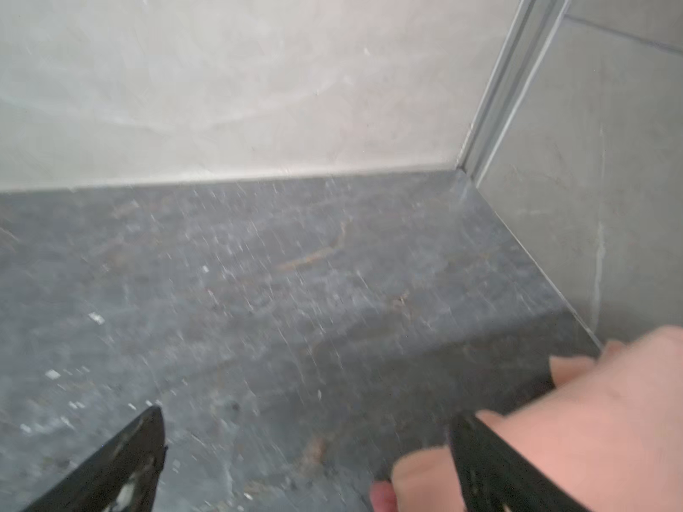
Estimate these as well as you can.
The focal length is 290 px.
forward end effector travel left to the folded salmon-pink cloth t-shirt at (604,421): 2.7 cm
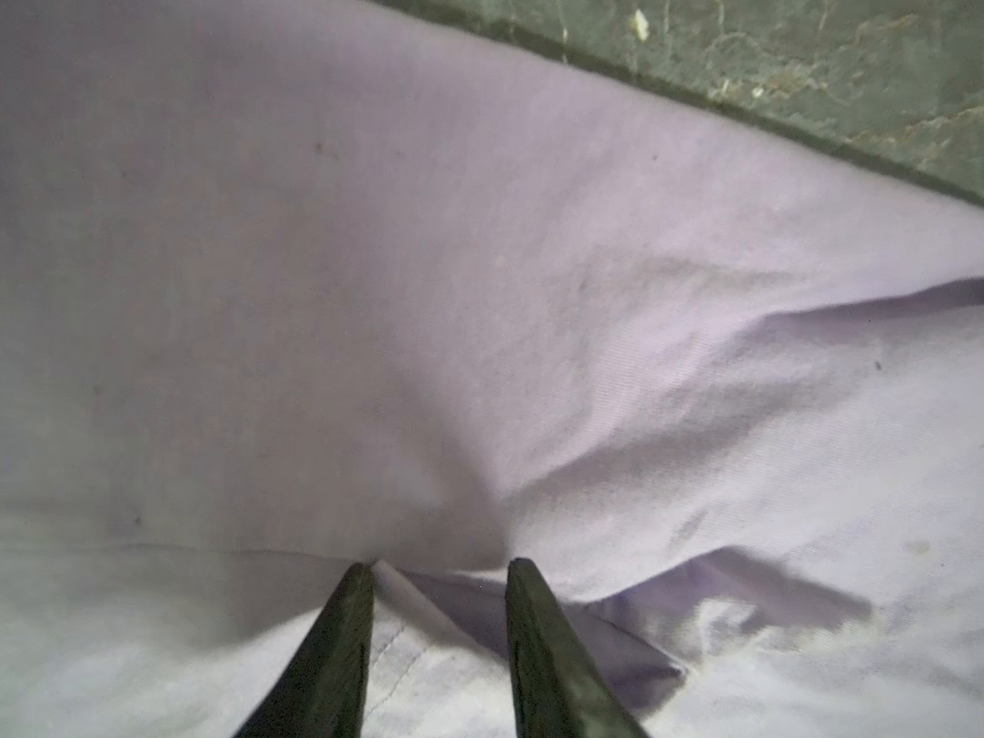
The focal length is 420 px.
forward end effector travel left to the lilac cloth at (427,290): 2.9 cm
